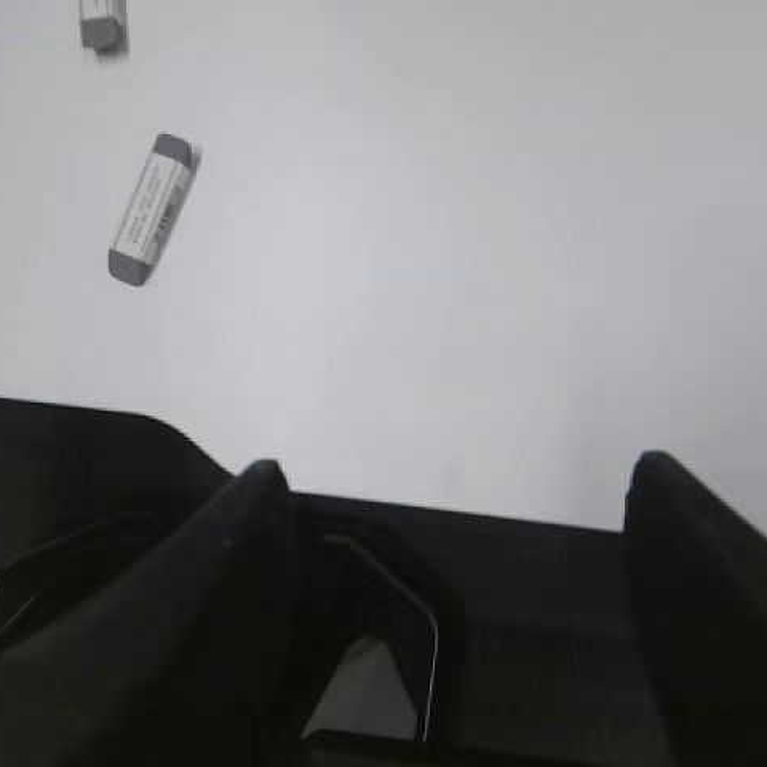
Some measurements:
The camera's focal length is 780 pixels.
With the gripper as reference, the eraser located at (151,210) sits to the left.
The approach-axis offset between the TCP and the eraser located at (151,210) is 23.9 centimeters.
